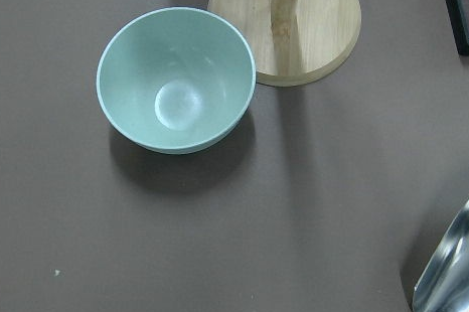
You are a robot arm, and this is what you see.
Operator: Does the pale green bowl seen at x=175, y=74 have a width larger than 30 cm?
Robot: No.
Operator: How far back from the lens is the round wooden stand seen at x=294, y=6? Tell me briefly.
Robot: 43.1 cm.
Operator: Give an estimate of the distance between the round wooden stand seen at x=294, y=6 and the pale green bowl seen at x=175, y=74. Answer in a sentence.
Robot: I'd say 12.7 cm.
